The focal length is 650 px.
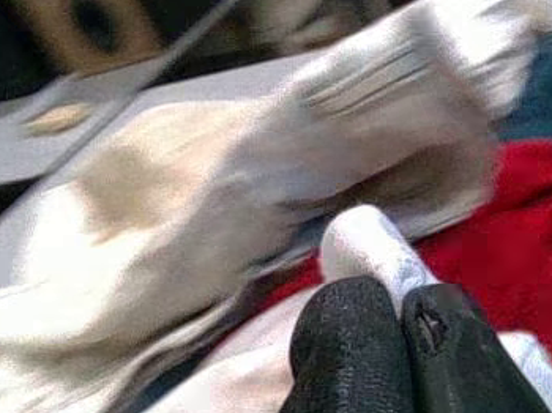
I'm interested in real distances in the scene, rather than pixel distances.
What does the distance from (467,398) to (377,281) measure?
1.33 inches

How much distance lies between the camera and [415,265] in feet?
0.33

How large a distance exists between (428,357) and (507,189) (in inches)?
9.41

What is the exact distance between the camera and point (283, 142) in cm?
26.7

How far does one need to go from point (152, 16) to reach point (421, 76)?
32.61 inches

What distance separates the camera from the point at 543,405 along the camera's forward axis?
65mm

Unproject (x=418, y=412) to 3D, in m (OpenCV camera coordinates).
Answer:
(0.015, 0.022, 0.065)

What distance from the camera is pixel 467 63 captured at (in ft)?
0.76

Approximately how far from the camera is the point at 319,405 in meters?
0.07

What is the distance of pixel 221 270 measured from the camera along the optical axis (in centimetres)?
31.7

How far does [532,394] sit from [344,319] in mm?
25

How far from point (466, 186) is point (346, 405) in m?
0.23

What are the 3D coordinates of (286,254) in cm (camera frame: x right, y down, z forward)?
(0.5, 2.4, 31.4)

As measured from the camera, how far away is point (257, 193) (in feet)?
0.95

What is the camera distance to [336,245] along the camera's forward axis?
111 mm

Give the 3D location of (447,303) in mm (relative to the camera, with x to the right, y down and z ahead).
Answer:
(22, 13, 80)

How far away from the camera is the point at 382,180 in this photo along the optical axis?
0.29m
